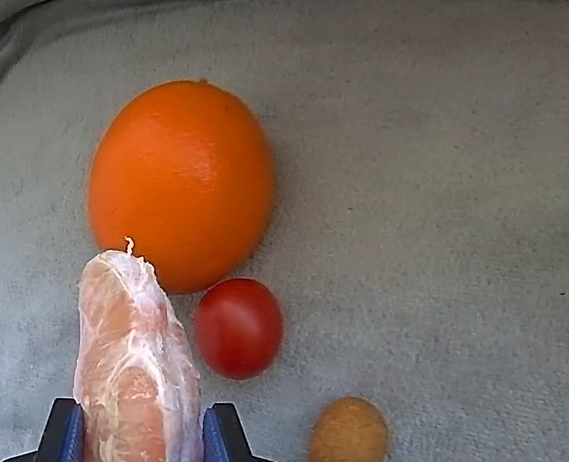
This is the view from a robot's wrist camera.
How much further from the lens than the segment near (135, 420) is the point at (357, 272)? Report lengths in centimeters. Answer in a sentence. Depth-wise, the point at (357, 272) exceeds the segment near (135, 420) by 7.4 cm.
quick check: the point at (59, 158) or the red cherry tomato near (239, 328) closer to cam? Answer in a sentence. Of the point at (59, 158) and the red cherry tomato near (239, 328), the camera is closer to the red cherry tomato near (239, 328).
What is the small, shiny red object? It looks like a cherry tomato.
How much distance lies between the segment near (135, 420) and the small brown round fruit near (348, 441), point to point? Report lengths in centimeters. Answer in a sentence. The distance of the segment near (135, 420) from the small brown round fruit near (348, 441) is about 6.6 cm.
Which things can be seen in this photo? There is an orange citrus fruit, a peeled citrus segment, a red cherry tomato, a small round brown item, gripper fingers and a grey cloth surface.
From the camera, how far is the small brown round fruit near (348, 441)? Report lengths in centimeters. Answer in a sentence. The depth of the small brown round fruit near (348, 441) is 14.1 cm.
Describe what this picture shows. A gripper with dark and blue fingers holds a peeled citrus segment over a grey cloth surface, with a whole orange fruit, a small red tomato and a small round brown item nearby.
